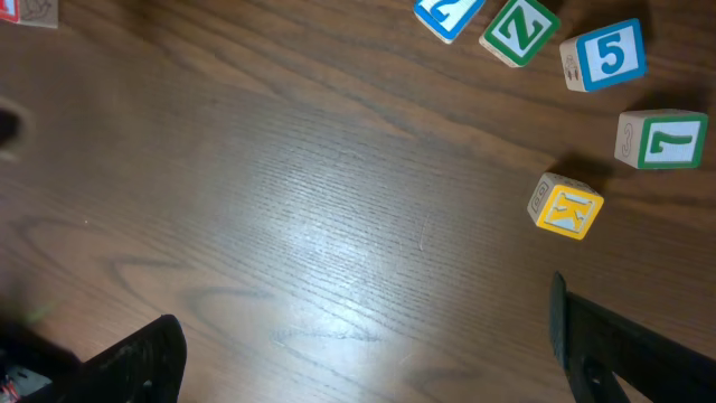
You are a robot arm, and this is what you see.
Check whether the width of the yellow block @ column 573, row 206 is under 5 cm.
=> yes
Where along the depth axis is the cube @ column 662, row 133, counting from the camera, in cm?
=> Roughly 20.0 cm from the viewpoint.
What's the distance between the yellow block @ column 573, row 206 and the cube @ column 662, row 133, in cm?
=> Somewhere around 5.9 cm.
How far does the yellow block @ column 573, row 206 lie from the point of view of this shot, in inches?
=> I'd say 8.8 in.
